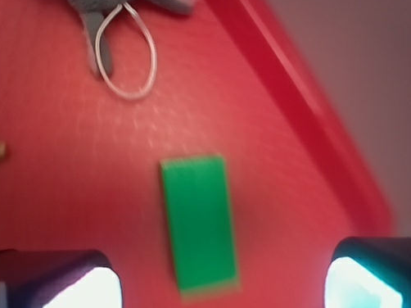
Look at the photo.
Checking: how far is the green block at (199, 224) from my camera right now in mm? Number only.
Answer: 143
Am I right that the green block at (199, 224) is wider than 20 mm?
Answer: yes
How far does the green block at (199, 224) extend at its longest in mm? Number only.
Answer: 75
